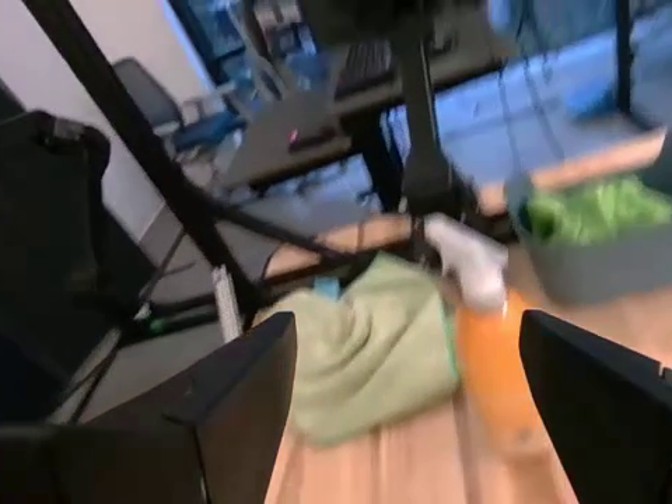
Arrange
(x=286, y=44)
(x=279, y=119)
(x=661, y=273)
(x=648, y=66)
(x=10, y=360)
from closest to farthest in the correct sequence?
(x=286, y=44) < (x=661, y=273) < (x=279, y=119) < (x=10, y=360) < (x=648, y=66)

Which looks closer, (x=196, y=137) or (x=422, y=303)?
(x=422, y=303)

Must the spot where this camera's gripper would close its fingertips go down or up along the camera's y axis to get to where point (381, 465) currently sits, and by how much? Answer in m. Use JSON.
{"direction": "down", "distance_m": 0.218}

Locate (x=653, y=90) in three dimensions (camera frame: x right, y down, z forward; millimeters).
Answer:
(1891, -966, 2543)

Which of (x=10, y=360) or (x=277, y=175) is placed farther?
(x=10, y=360)

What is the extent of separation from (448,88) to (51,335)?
227.5 cm

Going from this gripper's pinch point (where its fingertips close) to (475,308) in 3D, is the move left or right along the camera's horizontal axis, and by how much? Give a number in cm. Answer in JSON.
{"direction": "right", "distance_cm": 9.2}

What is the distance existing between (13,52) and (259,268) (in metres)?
2.669

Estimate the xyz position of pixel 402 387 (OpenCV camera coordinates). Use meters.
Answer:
(0.079, 0.159, 0.528)

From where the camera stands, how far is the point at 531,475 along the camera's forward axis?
425 mm

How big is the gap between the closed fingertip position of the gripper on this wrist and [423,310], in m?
0.490

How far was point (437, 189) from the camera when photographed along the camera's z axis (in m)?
0.619

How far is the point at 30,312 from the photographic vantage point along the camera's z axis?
7.459 feet

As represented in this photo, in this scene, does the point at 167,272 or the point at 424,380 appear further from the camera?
the point at 167,272

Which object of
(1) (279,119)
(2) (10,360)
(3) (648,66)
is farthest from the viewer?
(3) (648,66)

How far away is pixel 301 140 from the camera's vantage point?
116.9cm

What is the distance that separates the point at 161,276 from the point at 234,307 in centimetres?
256.0

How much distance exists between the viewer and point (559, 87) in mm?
3029

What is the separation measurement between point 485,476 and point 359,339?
0.723ft

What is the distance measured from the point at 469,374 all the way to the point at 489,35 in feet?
3.207

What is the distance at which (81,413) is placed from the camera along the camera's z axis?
2.254 metres

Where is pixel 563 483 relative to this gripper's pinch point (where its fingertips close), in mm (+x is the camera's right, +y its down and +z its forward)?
(195, 200, 300)

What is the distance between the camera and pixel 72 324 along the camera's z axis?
8.125ft

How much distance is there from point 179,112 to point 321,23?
3.407m

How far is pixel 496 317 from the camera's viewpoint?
35.1 cm

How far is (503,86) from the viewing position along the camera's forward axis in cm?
340.5

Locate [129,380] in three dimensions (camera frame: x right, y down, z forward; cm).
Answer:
(-101.4, 63.3, 231.2)
